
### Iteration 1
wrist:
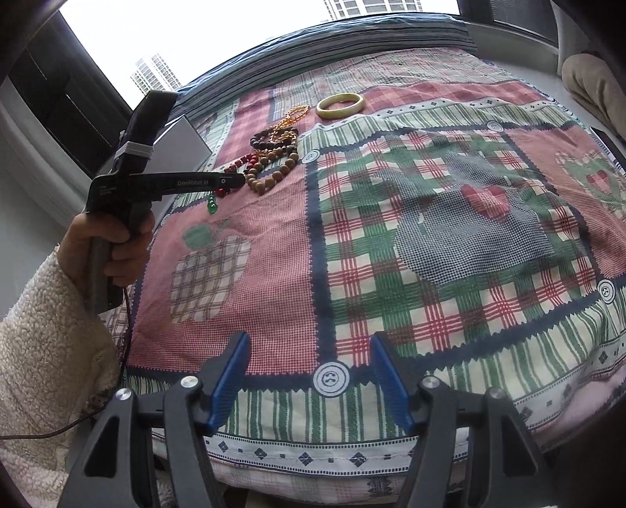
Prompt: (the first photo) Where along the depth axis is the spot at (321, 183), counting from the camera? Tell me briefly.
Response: Somewhere near 227 millimetres.


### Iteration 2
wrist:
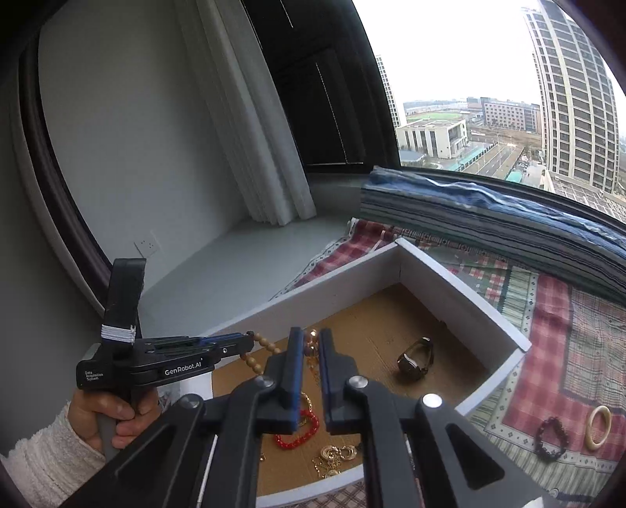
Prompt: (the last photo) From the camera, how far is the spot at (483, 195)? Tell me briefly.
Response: 421 millimetres from the camera.

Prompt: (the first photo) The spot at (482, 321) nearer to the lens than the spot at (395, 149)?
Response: yes

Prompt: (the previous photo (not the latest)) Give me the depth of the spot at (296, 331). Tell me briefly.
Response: Maybe 165 millimetres.

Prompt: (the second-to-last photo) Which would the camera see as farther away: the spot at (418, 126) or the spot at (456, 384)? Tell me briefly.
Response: The farther one is the spot at (418, 126).

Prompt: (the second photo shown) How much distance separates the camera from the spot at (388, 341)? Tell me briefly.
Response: Roughly 376 millimetres from the viewpoint.

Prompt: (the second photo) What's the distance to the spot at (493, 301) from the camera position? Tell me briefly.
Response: About 357 millimetres from the camera.

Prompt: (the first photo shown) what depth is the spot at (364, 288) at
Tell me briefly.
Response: That's 161 millimetres.

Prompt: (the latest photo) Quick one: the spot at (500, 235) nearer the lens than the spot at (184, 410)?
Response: no

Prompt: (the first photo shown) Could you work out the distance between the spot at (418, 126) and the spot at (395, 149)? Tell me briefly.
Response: ~61 millimetres

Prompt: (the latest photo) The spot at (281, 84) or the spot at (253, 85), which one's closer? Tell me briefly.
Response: I'd say the spot at (253, 85).

